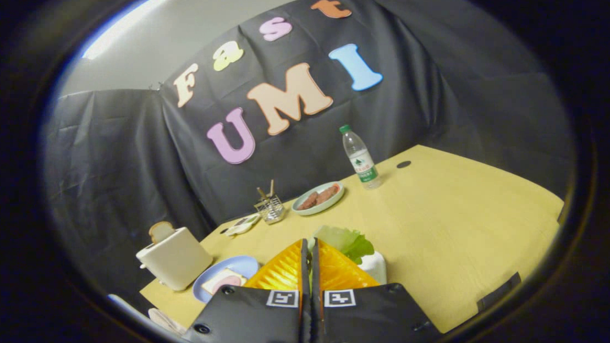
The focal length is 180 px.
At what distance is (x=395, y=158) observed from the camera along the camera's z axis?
2.220ft

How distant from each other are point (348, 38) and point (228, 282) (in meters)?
1.249

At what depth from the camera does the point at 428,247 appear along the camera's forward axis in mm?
211

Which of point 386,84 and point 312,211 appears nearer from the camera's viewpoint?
point 312,211

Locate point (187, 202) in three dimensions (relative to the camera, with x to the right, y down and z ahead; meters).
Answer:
(-0.775, 0.229, 0.996)

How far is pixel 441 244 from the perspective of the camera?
0.651 feet

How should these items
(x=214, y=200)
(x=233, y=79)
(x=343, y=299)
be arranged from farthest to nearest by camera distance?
1. (x=214, y=200)
2. (x=233, y=79)
3. (x=343, y=299)

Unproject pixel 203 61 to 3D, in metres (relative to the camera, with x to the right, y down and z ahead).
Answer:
(-0.763, -0.918, 0.921)

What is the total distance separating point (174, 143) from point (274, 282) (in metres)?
1.436

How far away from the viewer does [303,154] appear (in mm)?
930

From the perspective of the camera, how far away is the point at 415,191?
1.282 feet

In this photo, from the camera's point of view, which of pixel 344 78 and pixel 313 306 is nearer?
pixel 313 306

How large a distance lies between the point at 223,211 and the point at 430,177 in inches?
46.89

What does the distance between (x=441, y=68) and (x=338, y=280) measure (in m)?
1.049

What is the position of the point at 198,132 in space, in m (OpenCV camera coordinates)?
(-0.722, -0.299, 1.048)

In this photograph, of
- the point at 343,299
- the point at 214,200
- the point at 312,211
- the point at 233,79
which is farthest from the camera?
the point at 214,200

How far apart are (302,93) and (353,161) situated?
55.4 cm

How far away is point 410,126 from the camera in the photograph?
27.70 inches

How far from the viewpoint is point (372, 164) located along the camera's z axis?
0.521 metres

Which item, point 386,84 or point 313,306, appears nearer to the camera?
point 313,306

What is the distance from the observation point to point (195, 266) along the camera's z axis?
1.319ft

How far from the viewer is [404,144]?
733mm

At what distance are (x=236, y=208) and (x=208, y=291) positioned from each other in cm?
85.0
